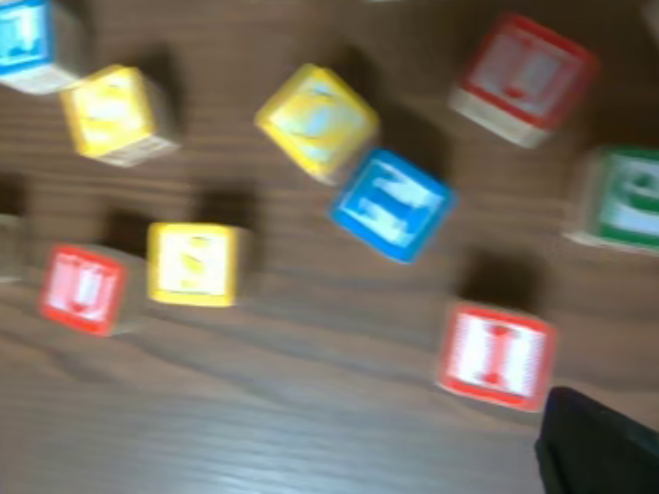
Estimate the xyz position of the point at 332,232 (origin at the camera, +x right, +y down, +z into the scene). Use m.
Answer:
(0.000, -0.006, 0.241)

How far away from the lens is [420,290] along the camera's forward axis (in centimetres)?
23.6

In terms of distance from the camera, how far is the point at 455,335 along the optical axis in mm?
205

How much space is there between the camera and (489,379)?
7.99 inches

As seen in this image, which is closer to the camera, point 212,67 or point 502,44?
point 502,44

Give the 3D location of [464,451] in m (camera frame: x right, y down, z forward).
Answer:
(0.050, 0.078, 0.233)

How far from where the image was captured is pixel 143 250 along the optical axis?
0.825ft

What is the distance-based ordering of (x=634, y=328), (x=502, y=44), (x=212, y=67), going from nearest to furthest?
(x=502, y=44), (x=634, y=328), (x=212, y=67)

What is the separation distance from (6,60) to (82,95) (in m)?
0.041

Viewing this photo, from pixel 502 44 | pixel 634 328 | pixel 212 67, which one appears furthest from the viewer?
pixel 212 67

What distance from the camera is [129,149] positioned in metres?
0.227

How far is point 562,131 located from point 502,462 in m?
0.126

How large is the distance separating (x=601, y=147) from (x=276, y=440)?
0.168 meters

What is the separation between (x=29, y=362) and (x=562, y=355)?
22.6cm

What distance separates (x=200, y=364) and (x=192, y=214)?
0.065 metres

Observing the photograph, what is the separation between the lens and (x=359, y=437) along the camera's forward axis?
0.782 ft

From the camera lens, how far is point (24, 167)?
0.260 m

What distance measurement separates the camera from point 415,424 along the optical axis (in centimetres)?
23.6

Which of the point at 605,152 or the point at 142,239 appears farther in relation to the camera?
the point at 142,239

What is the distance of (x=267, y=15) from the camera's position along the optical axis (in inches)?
9.67

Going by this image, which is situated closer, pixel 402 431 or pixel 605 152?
pixel 605 152

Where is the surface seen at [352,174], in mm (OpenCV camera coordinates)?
(8, -28, 234)

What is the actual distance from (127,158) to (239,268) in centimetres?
7.0
